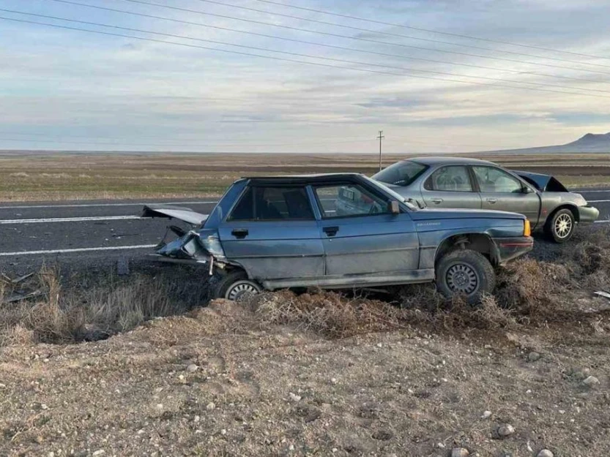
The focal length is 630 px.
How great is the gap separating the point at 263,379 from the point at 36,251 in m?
6.57

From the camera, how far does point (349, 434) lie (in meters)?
3.82

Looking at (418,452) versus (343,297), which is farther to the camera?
(343,297)

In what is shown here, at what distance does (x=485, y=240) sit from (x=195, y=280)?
11.7 feet

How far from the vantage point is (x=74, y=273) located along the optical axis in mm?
8282

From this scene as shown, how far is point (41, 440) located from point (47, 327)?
8.18 ft

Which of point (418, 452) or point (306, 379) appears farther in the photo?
point (306, 379)

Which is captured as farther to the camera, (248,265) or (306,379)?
(248,265)

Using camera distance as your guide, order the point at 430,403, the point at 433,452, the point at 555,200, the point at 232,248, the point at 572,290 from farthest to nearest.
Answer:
1. the point at 555,200
2. the point at 572,290
3. the point at 232,248
4. the point at 430,403
5. the point at 433,452

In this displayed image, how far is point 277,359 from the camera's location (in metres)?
5.06

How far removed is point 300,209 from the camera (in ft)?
21.8

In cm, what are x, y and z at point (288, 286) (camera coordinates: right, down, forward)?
(-16, 60, 652)

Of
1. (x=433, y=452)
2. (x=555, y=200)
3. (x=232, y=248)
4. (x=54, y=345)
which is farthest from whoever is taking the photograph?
(x=555, y=200)

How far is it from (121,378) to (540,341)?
3.65 metres

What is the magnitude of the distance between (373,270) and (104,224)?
784 cm

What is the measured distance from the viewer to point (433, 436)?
3792mm

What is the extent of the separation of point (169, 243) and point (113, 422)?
303 cm

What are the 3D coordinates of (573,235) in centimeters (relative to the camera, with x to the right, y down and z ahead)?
(478, 13, 1104)

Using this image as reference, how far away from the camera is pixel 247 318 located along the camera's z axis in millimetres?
5964

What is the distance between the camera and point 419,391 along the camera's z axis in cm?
447

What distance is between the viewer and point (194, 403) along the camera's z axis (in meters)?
4.21

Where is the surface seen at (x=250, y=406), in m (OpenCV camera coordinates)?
(-0.36, 1.17, 4.18)

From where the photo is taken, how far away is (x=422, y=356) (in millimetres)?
5199
